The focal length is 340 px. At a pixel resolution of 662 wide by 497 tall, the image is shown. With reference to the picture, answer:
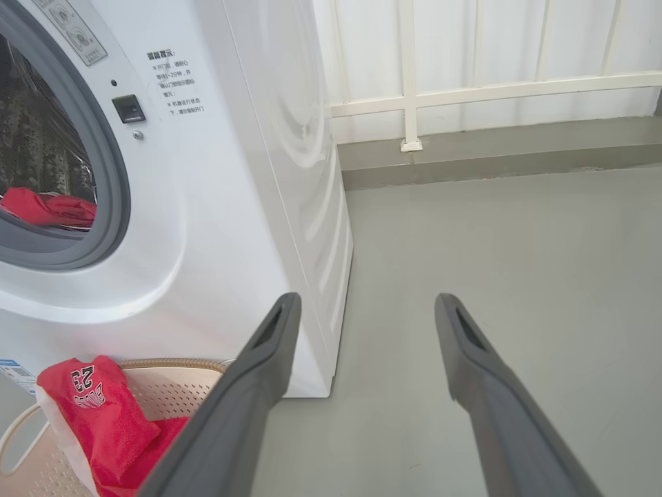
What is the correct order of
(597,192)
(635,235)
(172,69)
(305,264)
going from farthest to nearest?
(597,192), (635,235), (305,264), (172,69)

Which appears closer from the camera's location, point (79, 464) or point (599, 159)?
point (79, 464)

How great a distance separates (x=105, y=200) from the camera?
0.373 meters

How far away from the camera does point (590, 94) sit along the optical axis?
3.685 ft

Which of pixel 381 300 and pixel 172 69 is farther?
pixel 381 300

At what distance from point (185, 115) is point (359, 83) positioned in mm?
1016

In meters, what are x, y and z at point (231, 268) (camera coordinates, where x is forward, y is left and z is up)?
(0.384, 0.110, -0.023)

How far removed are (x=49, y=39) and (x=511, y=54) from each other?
1.199 metres

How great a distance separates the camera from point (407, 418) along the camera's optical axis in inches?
19.57

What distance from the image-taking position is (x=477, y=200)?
0.999 metres

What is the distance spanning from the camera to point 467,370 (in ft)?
0.259

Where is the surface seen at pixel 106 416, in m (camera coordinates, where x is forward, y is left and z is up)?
(0.457, 0.304, -0.228)

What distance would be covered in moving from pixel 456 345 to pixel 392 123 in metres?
1.272

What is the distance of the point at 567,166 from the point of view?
1.028 metres

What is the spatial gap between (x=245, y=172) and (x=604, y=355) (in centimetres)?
61.5

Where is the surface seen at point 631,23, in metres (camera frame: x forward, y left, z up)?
(0.958, -0.900, 0.680)

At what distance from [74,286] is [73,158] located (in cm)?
38.3

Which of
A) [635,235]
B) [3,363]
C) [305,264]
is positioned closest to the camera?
[305,264]

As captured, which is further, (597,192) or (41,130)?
(597,192)

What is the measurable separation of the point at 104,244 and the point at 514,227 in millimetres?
866

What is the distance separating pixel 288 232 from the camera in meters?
0.405

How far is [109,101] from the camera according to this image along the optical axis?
315mm

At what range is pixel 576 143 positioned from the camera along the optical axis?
3.371 feet
